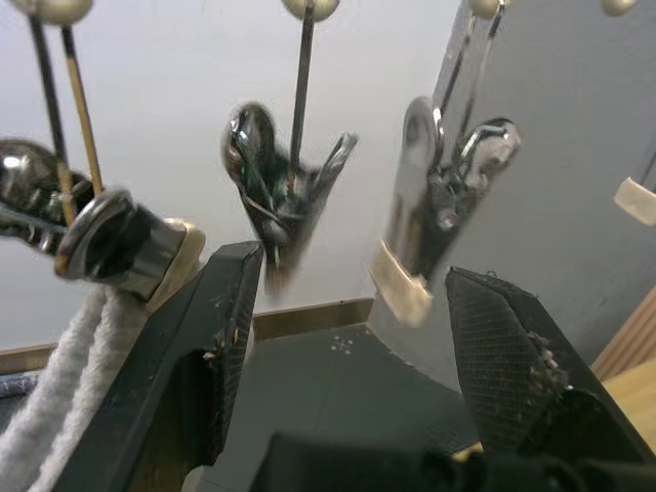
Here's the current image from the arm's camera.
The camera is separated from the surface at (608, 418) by 0.061 meters.
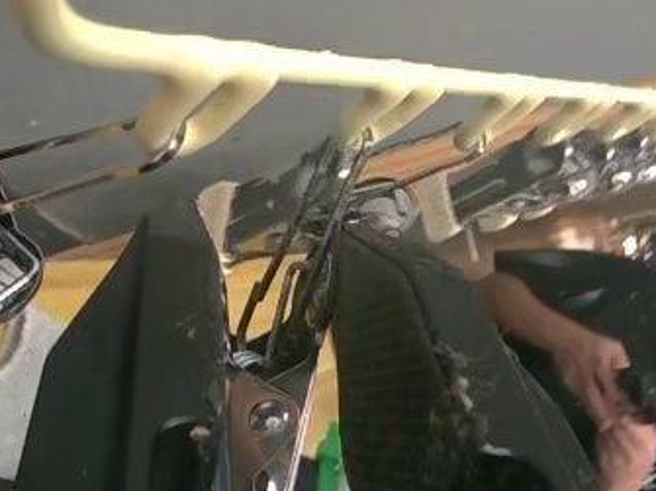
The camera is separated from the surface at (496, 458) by 0.066 meters.
